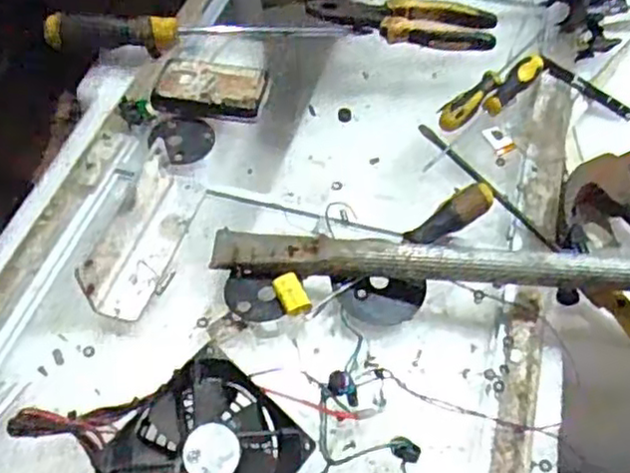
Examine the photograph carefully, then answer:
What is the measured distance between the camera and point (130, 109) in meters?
0.625

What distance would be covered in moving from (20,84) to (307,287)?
0.847 metres

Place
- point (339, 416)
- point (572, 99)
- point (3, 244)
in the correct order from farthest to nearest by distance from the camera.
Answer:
point (572, 99) > point (3, 244) > point (339, 416)

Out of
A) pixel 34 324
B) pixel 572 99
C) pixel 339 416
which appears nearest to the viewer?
pixel 339 416

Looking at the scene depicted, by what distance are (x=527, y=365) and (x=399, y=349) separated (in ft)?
0.297

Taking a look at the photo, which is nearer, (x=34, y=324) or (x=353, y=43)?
(x=34, y=324)

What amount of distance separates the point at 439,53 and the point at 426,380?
35.2 centimetres

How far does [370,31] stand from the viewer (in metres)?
0.694

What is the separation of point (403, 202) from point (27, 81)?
829mm

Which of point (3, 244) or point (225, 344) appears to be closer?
point (225, 344)

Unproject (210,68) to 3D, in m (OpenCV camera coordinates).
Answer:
(-0.094, -0.152, 0.638)

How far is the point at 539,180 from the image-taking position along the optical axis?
581 millimetres

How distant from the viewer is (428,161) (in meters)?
0.592

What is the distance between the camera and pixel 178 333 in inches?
19.75

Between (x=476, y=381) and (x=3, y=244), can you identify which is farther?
(x=3, y=244)

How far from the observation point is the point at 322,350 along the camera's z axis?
0.487 m

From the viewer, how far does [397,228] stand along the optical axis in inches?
21.75

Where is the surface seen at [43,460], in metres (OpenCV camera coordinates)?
(-0.173, 0.143, 0.456)

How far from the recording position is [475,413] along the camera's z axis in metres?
0.458

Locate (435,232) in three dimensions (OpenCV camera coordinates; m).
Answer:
(0.092, -0.003, 0.528)

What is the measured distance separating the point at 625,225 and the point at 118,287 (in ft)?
1.308

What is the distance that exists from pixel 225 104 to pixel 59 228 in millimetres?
173

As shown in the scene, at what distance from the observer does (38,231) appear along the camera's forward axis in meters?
0.560
